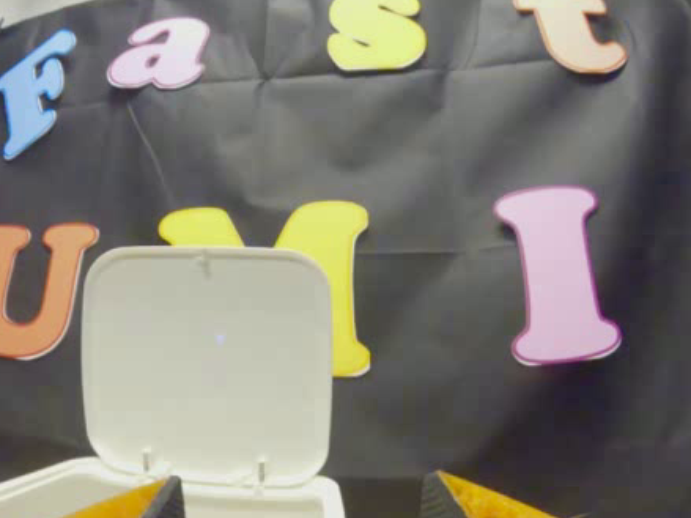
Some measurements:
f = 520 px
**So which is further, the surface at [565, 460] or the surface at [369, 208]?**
The surface at [369, 208].

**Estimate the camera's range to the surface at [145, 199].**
85.9 cm.

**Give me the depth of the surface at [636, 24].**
75.5 cm.

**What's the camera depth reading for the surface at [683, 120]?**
69.5 cm.

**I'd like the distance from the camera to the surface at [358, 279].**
76.9 cm.

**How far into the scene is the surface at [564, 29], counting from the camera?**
79.2 cm.

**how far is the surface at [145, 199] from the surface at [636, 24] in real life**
102.3 cm.

